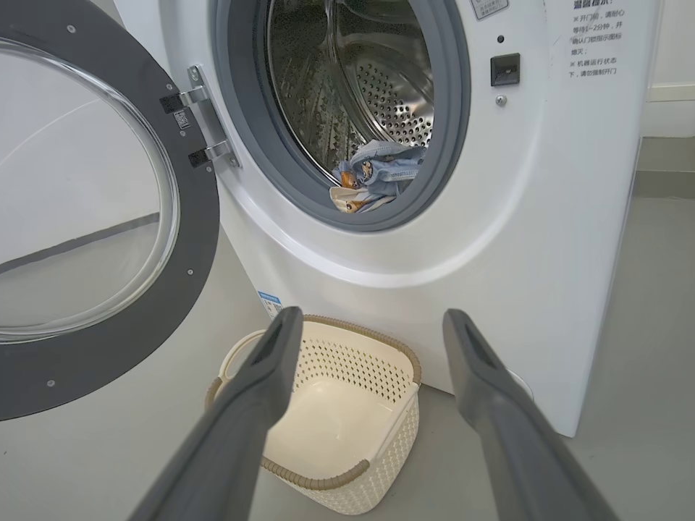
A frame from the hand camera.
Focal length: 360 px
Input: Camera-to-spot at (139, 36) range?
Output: 441 millimetres
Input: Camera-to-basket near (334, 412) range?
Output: 565 millimetres
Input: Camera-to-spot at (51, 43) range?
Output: 348 millimetres
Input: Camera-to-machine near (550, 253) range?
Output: 286 millimetres
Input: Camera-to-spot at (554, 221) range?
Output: 270 millimetres
